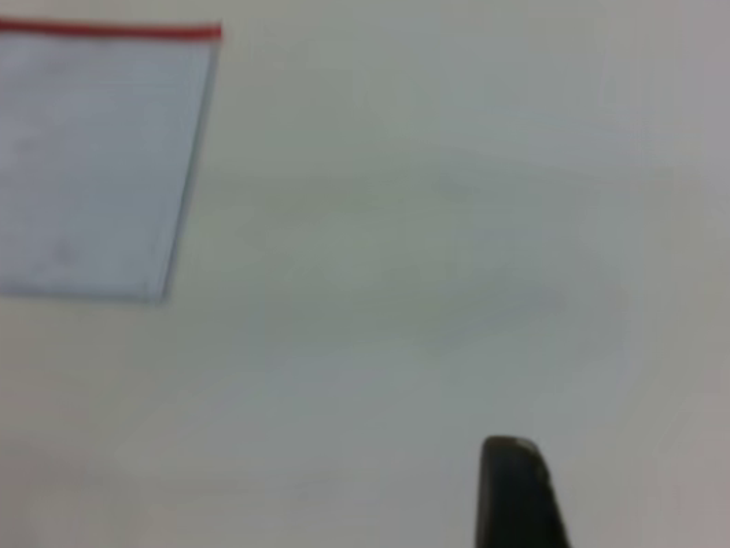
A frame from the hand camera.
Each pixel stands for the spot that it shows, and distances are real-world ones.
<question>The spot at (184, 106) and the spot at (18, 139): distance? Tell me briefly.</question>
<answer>Around 12.1 cm, point to point.</answer>
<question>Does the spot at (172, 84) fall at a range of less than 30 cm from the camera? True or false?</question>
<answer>false</answer>
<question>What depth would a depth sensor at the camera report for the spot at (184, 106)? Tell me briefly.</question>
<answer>Roughly 61.3 cm.</answer>
